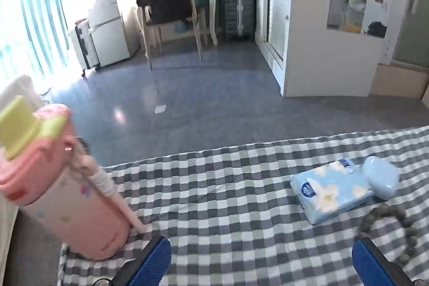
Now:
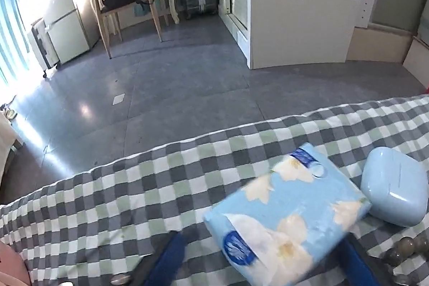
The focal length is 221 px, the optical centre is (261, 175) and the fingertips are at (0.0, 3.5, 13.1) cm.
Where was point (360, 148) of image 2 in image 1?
[361, 157]
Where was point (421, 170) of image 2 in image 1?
[397, 171]
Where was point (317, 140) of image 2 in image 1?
[337, 150]
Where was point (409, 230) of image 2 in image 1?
[387, 202]
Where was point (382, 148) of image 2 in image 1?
[373, 157]
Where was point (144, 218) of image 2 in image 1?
[223, 182]
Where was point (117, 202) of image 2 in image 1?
[206, 173]
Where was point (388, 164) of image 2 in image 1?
[377, 166]
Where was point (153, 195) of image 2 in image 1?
[229, 171]
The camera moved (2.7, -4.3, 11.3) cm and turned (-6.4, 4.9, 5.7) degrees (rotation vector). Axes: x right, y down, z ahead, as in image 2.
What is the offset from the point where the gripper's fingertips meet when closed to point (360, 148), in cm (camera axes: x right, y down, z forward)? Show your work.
In image 1: (361, 157)
Lens distortion: too large to triangulate
Depth ≈ 14.3 cm
Right of the camera ≈ 6.9 cm
Down from the camera ≈ -1.9 cm
From the fingertips = (right, down, depth) - fingertips = (6.9, -1.9, 14.3) - (0.0, 3.5, 13.1) = (6.9, -5.4, 1.2) cm
Would the fingertips close on that exact spot? no
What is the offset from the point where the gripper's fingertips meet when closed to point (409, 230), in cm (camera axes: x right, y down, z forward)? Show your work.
In image 1: (387, 202)
Lens distortion: too large to triangulate
Depth ≈ 11.4 cm
Right of the camera ≈ 9.3 cm
Down from the camera ≈ 3.4 cm
From the fingertips = (right, down, depth) - fingertips = (9.3, 3.4, 11.4) - (0.0, 3.5, 13.1) = (9.3, -0.1, -1.7) cm
Would the fingertips close on that exact spot? no
